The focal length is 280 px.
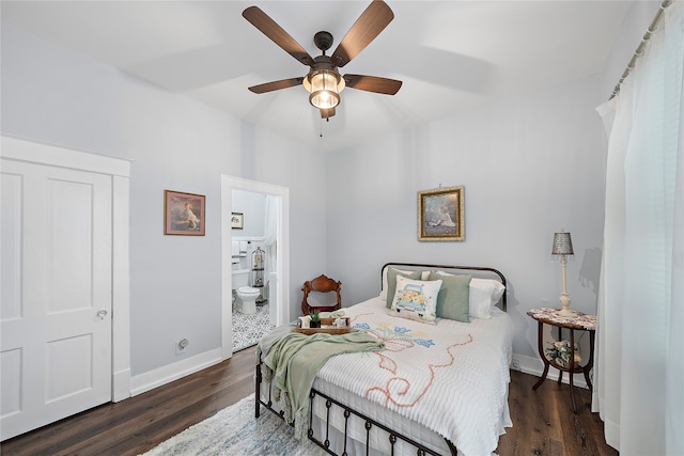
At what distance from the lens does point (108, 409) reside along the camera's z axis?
7.74ft

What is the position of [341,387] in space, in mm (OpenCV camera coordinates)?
(-3, 942, 1653)

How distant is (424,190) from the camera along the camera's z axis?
3.64m

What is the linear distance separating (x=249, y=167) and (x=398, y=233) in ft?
7.16

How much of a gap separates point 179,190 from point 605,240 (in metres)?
3.67

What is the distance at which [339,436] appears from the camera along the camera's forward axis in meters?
1.77

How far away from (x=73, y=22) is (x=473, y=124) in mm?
3705

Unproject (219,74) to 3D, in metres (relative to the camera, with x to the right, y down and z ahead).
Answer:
(-1.13, -1.42, 2.58)

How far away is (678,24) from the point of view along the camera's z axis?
3.76 feet

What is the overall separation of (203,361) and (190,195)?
1840mm

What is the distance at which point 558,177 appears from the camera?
9.16 feet

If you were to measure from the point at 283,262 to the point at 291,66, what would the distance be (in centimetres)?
253

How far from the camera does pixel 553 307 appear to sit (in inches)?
110

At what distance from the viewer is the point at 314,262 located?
14.9ft

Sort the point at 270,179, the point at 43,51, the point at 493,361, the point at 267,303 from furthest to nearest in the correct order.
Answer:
the point at 267,303, the point at 270,179, the point at 43,51, the point at 493,361

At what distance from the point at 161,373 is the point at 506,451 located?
9.89 ft

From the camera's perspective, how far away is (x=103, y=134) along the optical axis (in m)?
2.45

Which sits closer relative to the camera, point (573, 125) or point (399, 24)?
point (399, 24)

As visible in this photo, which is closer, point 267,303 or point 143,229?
point 143,229

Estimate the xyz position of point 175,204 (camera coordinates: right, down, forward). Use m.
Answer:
(-1.73, -0.25, 2.91)

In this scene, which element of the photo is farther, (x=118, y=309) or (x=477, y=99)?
(x=477, y=99)

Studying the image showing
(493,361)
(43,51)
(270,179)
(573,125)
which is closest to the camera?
(493,361)

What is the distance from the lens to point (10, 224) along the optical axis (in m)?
2.01
